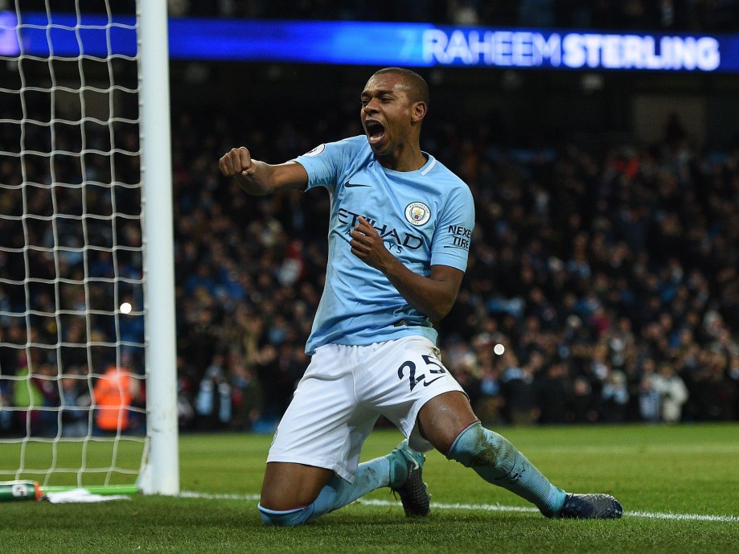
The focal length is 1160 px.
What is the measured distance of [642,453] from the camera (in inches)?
451

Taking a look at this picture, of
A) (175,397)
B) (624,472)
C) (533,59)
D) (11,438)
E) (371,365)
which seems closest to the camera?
(371,365)

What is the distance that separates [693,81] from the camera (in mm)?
28730

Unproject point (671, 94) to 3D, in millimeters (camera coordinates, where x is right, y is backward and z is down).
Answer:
(7489, -28716, -4533)

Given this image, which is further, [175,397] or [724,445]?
[724,445]

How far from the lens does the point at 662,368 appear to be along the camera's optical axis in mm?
20243

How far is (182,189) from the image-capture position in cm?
2197

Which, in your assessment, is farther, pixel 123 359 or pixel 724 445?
pixel 123 359

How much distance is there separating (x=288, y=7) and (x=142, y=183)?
1626cm

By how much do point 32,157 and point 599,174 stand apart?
38.7 feet

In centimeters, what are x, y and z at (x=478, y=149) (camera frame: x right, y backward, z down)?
(236, -2521, -277)

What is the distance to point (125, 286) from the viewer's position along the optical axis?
19.3 m

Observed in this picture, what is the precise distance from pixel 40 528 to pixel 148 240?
6.88 feet

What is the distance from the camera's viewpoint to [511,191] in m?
23.6

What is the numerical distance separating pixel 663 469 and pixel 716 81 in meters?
22.1

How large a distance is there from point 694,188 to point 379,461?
68.9 feet

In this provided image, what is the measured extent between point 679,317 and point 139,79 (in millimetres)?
16640

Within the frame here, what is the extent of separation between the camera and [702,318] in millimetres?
22034

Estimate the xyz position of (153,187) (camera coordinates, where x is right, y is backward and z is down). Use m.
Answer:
(-1.25, -6.71, -0.52)

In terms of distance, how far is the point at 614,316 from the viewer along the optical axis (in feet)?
70.5

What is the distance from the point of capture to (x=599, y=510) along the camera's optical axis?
16.2 feet

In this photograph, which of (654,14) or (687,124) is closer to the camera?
(654,14)

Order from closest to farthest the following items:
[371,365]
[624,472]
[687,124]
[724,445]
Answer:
[371,365], [624,472], [724,445], [687,124]
